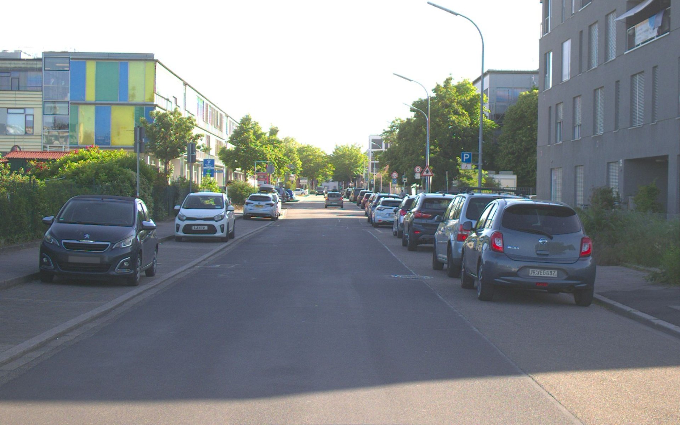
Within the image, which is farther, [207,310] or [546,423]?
[207,310]

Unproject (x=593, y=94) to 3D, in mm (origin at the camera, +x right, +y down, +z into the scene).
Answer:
(14185, -6258, 67240)

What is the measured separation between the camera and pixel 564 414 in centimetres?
862

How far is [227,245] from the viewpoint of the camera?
110 ft

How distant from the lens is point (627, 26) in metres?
59.7

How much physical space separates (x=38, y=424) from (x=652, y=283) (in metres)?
15.1

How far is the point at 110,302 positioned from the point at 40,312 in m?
1.79

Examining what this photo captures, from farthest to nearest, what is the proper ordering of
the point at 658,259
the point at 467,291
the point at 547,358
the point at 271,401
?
the point at 658,259 → the point at 467,291 → the point at 547,358 → the point at 271,401

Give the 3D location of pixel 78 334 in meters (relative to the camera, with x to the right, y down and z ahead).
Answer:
(-2.85, 1.38, 13.29)

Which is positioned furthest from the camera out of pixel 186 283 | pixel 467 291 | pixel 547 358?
pixel 186 283

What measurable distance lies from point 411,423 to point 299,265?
57.7 feet

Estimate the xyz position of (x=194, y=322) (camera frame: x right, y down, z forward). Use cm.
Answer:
(-168, 134, 1428)

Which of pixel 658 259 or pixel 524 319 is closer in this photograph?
pixel 524 319

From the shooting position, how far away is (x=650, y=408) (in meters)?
9.08

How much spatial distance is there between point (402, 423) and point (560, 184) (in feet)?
231

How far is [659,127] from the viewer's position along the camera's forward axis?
53400 millimetres

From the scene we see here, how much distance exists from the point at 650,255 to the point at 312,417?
18.2 meters

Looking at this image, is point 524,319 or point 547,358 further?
point 524,319

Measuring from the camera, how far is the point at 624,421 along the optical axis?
8.42 metres

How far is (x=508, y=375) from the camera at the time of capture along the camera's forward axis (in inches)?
411

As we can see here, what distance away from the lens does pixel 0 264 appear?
2089 centimetres

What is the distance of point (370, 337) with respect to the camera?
42.0ft

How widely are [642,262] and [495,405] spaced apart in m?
17.0
